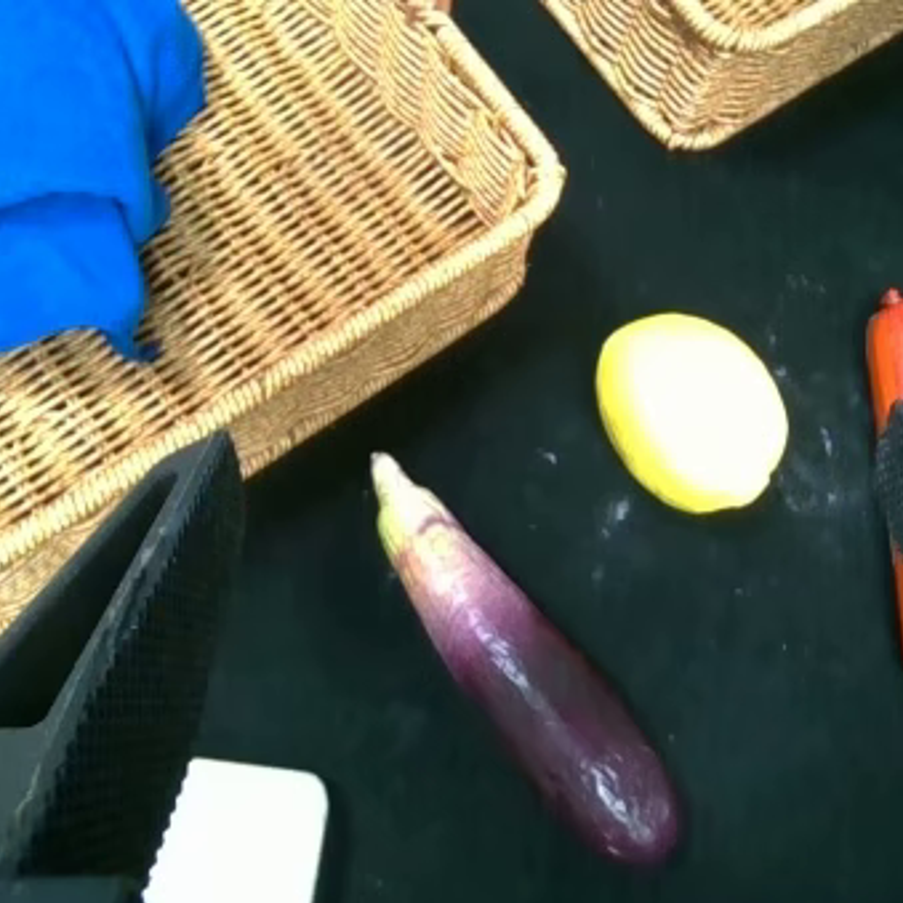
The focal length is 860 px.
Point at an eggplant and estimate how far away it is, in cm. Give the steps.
Pixel: (526, 677)
Endpoints: (376, 491), (667, 855)
Apparent size = √((667 − 376)² + (855 − 491)²) = 466 px
Real size ≈ 16.2 cm
Distance from the camera = focal length × real size / apparent size = 860 × 16.2 / 466 = 29.9 cm
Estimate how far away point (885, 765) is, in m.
0.337
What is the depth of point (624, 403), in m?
0.320
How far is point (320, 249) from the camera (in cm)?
35.8
